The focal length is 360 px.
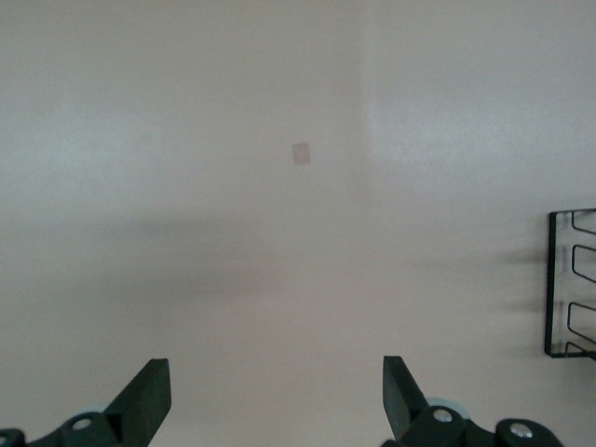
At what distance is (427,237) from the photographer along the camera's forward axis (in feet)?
1.75

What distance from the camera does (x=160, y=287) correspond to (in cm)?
55.0

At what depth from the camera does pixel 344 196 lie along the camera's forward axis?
1.726 ft

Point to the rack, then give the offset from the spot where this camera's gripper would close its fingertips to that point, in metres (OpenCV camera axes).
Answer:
(559, 279), offset (0.400, 0.017, 0.375)

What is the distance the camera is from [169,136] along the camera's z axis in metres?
0.52

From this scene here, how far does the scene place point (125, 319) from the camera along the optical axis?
559mm

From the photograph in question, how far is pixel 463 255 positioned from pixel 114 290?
53.3 cm

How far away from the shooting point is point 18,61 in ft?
1.65

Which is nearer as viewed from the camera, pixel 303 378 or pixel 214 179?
pixel 214 179

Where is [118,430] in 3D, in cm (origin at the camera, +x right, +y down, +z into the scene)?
(-5.7, 6.3, 11.1)

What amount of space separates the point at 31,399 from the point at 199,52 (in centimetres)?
60.7

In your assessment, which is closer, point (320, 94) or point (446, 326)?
point (320, 94)

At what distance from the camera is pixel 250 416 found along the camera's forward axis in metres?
0.58

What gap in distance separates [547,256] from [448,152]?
8.61 inches

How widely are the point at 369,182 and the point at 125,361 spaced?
0.47 metres

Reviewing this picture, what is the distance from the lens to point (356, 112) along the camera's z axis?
1.668ft

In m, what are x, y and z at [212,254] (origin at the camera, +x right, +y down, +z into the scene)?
(-0.132, 0.041, 0.542)
